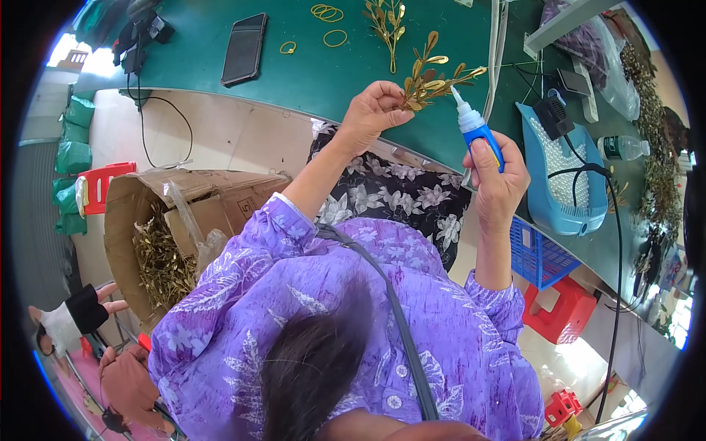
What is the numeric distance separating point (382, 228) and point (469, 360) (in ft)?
0.88

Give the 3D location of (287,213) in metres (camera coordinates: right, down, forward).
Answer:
(-0.096, -0.011, 0.293)

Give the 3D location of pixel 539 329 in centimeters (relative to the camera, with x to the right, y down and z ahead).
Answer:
(118.3, 70.6, 99.3)

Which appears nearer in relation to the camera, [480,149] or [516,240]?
[480,149]

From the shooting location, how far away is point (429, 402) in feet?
0.44

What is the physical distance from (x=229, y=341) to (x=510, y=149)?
301mm

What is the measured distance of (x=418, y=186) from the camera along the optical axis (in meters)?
0.64

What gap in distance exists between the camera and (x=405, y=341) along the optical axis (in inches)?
7.34

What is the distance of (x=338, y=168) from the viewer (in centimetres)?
30.3

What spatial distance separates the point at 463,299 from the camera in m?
0.23

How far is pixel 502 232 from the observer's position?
0.22 metres

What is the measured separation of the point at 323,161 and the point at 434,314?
0.763 feet

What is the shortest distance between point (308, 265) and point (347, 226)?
216 mm

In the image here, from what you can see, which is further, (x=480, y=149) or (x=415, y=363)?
(x=480, y=149)

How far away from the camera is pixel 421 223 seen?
0.51m

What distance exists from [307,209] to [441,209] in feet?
1.19

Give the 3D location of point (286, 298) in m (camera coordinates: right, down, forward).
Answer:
(-0.062, 0.067, 0.181)

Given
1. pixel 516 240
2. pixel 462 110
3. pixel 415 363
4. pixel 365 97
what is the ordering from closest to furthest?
pixel 415 363
pixel 462 110
pixel 365 97
pixel 516 240

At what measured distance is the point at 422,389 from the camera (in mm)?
144

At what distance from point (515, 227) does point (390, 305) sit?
100.2cm

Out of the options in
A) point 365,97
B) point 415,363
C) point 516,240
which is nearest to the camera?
point 415,363

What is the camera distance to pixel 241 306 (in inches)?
6.19

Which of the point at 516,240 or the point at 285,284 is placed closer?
the point at 285,284
